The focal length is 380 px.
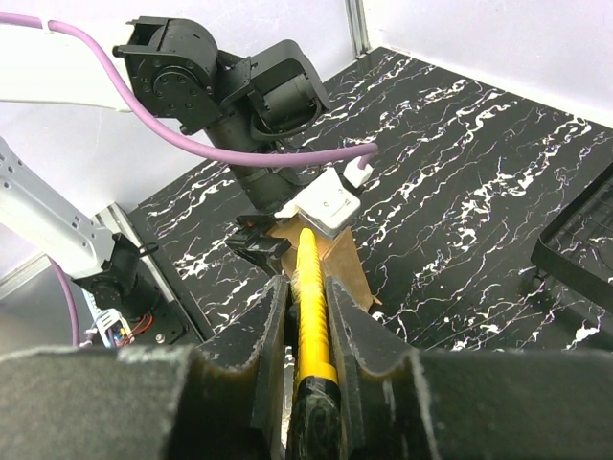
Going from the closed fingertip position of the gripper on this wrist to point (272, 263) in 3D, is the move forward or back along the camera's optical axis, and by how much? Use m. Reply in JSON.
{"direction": "forward", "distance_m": 0.223}

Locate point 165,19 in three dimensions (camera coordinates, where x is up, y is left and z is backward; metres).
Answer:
(0.182, 0.123, -0.315)

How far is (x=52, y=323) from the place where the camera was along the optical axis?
2.154ft

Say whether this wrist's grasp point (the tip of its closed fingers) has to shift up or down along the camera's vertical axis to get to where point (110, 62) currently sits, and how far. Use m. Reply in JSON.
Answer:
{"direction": "up", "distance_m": 0.146}

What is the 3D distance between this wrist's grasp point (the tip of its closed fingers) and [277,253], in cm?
21.4

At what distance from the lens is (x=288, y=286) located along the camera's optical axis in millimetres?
129

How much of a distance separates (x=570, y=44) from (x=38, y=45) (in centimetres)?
72.4

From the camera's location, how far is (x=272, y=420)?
7.6 cm

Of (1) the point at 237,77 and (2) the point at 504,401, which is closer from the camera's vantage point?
(2) the point at 504,401

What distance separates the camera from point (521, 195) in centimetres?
57.8

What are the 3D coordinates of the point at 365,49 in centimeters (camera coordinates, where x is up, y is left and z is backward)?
(48.8, -14.6, -98.7)

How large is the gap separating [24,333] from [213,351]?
0.77m

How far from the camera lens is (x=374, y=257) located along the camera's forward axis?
0.58 m

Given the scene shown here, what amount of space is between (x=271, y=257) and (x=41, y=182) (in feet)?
0.98

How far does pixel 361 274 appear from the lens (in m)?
0.46

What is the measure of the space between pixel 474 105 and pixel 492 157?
0.15 meters

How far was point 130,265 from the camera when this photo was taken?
1.785 ft

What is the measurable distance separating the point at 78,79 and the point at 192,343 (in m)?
0.39

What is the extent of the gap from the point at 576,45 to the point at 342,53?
54.0 cm

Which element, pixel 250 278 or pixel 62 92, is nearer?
pixel 62 92

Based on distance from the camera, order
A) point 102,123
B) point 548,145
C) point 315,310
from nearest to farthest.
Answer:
point 315,310, point 548,145, point 102,123

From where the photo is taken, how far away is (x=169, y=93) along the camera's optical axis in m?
0.30

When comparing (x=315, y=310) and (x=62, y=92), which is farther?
(x=62, y=92)

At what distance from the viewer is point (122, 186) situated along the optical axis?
821 millimetres

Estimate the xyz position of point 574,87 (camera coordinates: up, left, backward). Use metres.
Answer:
(0.252, -0.454, -0.638)

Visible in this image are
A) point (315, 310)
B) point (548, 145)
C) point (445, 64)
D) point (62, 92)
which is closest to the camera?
point (315, 310)

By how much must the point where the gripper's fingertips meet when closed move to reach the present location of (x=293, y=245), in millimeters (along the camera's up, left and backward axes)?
(7, 15, -237)
